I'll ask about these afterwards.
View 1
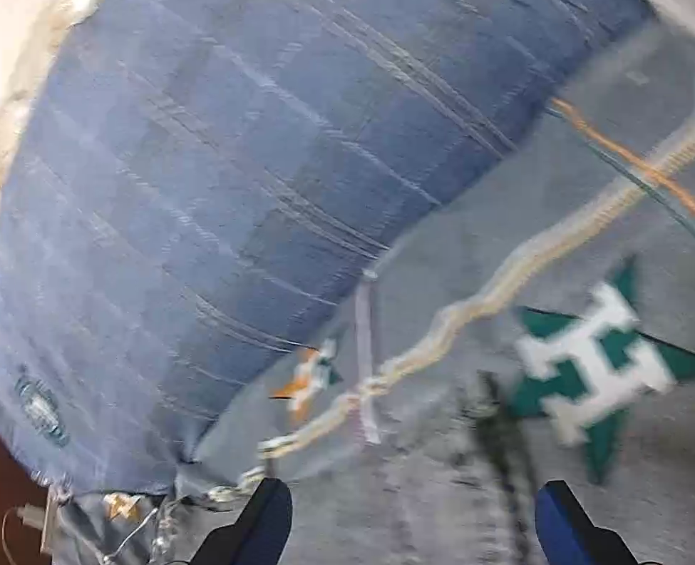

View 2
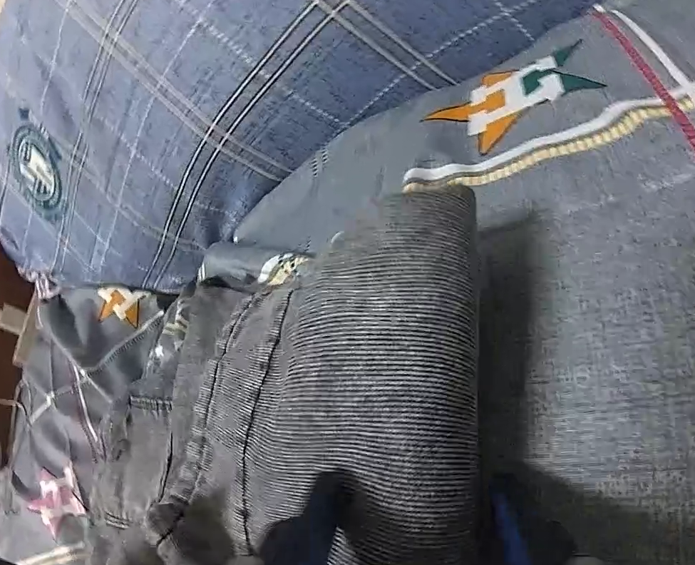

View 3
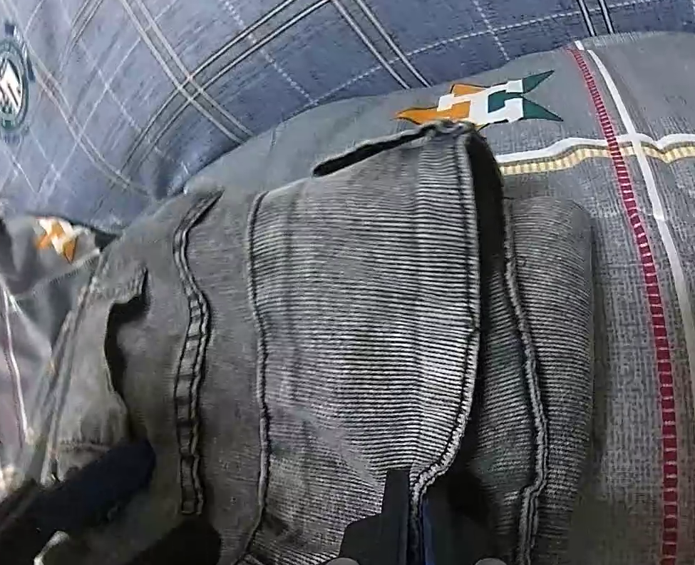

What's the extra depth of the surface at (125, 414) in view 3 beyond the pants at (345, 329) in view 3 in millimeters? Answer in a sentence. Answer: The front-to-back separation from the pants at (345, 329) in view 3 back to the surface at (125, 414) in view 3 is 41 mm.
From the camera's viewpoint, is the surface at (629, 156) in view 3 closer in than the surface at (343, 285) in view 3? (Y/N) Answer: N
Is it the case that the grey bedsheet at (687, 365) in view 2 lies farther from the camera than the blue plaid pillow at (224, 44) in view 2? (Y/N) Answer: N
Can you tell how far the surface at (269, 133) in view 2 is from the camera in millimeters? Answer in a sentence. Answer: Looking through the camera, the surface at (269, 133) in view 2 is about 355 mm away.
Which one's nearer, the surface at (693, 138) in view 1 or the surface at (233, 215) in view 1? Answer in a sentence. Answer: Of the surface at (693, 138) in view 1 and the surface at (233, 215) in view 1, the shallower in depth is the surface at (693, 138) in view 1.
